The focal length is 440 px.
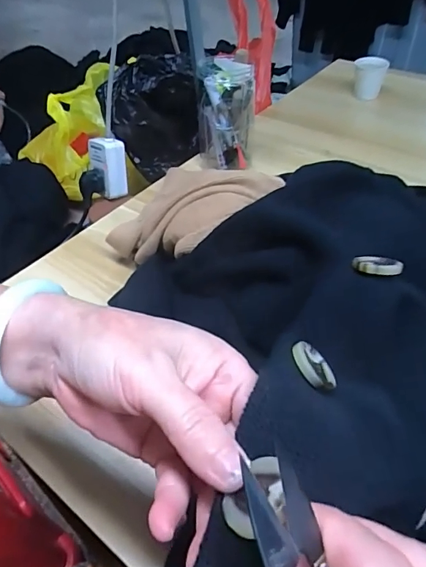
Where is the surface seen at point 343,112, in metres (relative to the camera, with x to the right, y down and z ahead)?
(0.242, -0.318, 0.807)

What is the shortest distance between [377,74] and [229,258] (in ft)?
2.075

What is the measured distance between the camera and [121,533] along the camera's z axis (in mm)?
336

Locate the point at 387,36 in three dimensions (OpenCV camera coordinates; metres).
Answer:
(0.760, -1.077, 1.879)

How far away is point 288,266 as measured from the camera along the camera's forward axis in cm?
33.6

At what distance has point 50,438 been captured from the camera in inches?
14.93

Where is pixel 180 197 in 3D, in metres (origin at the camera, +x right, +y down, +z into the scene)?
(-0.033, -0.088, 0.442)

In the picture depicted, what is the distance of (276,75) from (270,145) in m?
2.099

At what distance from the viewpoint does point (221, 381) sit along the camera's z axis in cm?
18.5

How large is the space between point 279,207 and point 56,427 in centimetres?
26.8

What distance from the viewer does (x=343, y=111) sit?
2.661 ft

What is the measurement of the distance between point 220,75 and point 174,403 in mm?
542

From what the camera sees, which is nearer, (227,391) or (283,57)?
(227,391)

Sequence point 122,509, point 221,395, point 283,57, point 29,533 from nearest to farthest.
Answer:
point 221,395, point 122,509, point 29,533, point 283,57

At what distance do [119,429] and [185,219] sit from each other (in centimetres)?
26.5

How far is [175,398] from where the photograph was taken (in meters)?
0.163

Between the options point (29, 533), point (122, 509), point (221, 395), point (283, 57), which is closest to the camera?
point (221, 395)

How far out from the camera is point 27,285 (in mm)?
233

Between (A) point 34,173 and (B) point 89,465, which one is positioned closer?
(B) point 89,465

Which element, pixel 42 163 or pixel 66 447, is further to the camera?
pixel 42 163

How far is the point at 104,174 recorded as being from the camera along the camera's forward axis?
0.679 meters

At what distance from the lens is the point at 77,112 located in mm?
717

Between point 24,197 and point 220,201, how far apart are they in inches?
24.09
